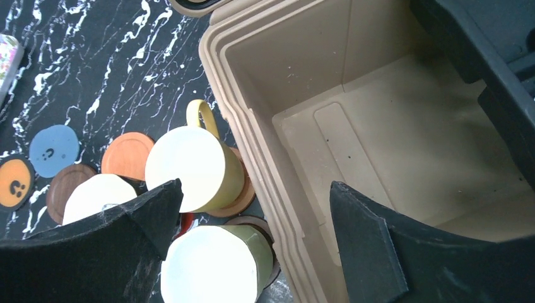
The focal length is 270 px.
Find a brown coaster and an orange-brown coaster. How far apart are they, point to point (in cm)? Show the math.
Brown coaster: at (77, 173), depth ≈ 39.7 cm
Orange-brown coaster: at (242, 202), depth ≈ 33.8 cm
Offset in the image plane ≈ 25.0 cm
Depth offset = 39.7 − 33.8 = 5.9 cm
Distance = √(offset in the image plane² + depth offset²) = √(25.0² + 5.9²) = 25.7 cm
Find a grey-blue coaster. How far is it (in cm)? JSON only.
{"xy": [54, 145], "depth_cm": 42.2}
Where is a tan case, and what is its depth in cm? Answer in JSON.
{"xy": [350, 108], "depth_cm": 33.9}
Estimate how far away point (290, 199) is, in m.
0.179
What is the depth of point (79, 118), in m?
0.424
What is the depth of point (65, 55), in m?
0.457
